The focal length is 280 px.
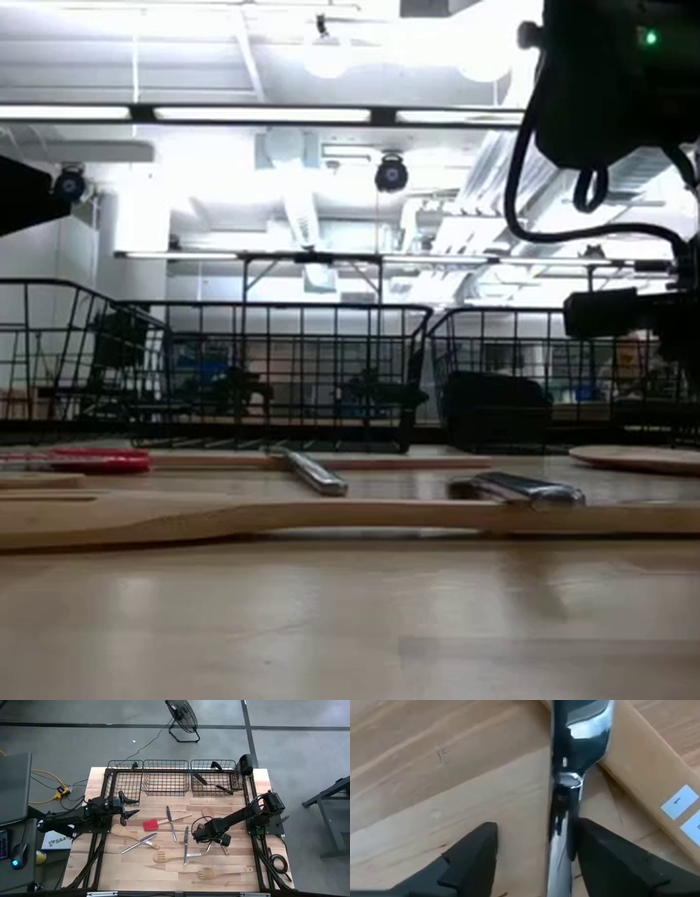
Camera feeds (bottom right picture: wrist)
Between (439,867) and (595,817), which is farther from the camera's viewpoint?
(595,817)

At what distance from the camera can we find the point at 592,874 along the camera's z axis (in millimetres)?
90

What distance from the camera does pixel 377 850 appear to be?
0.10 m

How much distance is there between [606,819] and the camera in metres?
0.10

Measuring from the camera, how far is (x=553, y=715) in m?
0.08

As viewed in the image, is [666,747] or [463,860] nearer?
[463,860]

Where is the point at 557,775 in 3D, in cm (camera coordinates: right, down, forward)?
(1.0, -0.7, 8.6)

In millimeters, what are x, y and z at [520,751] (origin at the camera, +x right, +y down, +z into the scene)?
(-2, -16, 94)

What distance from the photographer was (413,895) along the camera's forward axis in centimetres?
3.7

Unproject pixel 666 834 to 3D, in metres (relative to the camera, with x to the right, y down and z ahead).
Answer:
(0.054, 0.014, 0.108)

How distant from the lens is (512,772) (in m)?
0.10

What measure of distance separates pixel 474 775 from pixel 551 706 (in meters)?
0.04

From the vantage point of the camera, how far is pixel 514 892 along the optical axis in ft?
0.35

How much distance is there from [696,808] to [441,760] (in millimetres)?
90

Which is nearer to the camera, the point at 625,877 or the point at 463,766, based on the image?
the point at 625,877

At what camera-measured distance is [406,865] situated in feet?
0.32

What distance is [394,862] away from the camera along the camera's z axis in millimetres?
98

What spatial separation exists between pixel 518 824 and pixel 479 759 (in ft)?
0.09

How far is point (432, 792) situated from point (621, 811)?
68 mm

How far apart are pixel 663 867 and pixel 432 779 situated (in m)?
0.07

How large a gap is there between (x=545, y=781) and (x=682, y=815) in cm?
4.9
